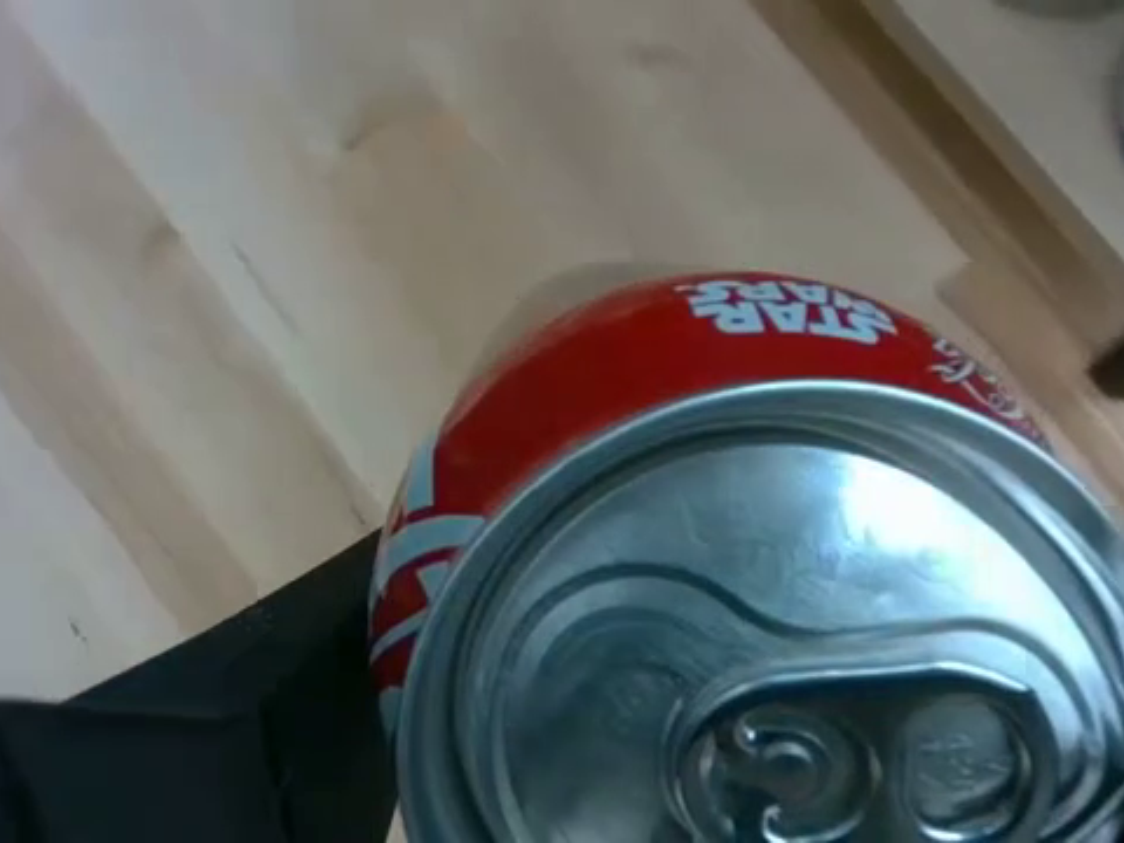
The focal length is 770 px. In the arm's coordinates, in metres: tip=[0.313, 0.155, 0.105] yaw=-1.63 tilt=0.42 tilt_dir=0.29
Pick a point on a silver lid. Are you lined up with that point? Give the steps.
Silver lid: pixel (797, 631)
Spot straight below the gripper: (697, 548)
Offset right in the picture: about 0.010 m
Offset up in the picture: about 0.004 m
Picture right, in the arm's axes = (cos(yaw), sin(yaw)) = (cos(-1.63), sin(-1.63)) = (-0.059, -0.998)
Picture up, in the arm's axes = (-sin(yaw), cos(yaw)) = (0.998, -0.059)
Move = offset right * picture right + offset up * picture up = 0.010 * (-0.059, -0.998) + 0.004 * (0.998, -0.059) = (0.003, -0.010) m
Goal = tip + move = (0.313, 0.155) + (0.003, -0.010) = (0.316, 0.145) m
Length of the move = sqrt(0.003^2 + (-0.010)^2) = 0.010 m
Lined up (within 0.02 m)? 0.010 < 0.02, so yes
